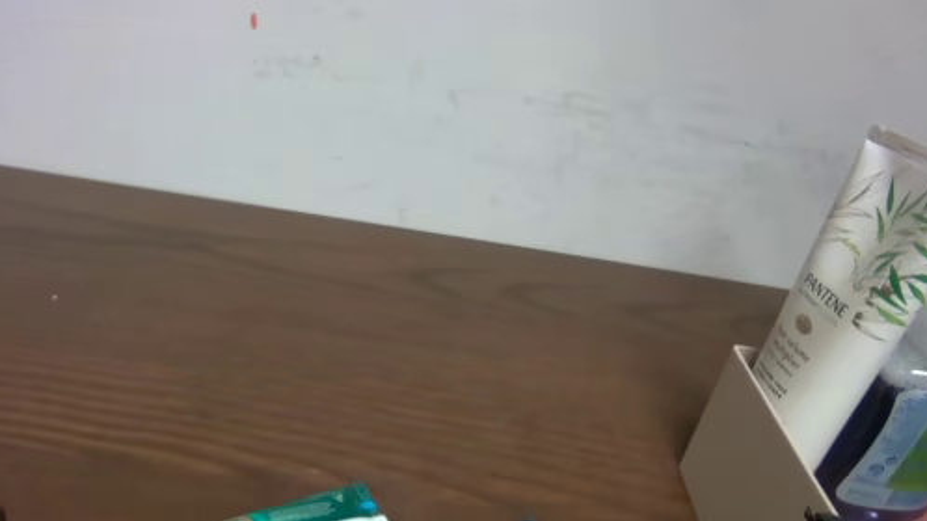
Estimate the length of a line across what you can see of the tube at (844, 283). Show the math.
Real size ≈ 5.0 cm
Endpoints: (808, 259), (907, 325)
Apparent size = √((907 − 808)² + (325 − 259)²) = 119 px
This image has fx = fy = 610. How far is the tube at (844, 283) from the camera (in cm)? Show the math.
Depth = focal length × real size / apparent size = 610 × 5.0 / 119 = 25.6 cm
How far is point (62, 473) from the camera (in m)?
0.29
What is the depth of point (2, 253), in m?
0.44
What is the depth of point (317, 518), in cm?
27.9
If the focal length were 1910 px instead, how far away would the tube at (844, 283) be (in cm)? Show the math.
Depth = focal length × real size / apparent size = 1910 × 5.0 / 119 = 80.3 cm
